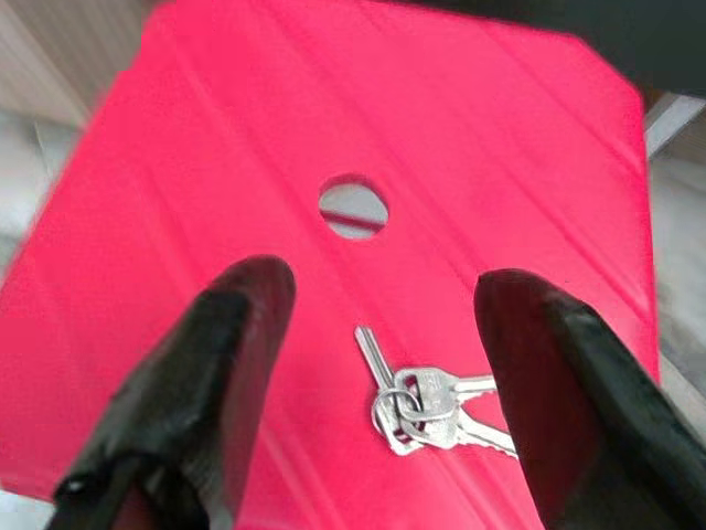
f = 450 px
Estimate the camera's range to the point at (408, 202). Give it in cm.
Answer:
It's about 18.8 cm away.
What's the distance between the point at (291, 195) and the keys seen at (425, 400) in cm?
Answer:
Around 9.6 cm.
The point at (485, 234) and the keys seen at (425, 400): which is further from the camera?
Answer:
I'd go with the point at (485, 234).
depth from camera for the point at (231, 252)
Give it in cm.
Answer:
Close to 17.5 cm.
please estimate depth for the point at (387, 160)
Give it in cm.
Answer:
Roughly 19.6 cm.
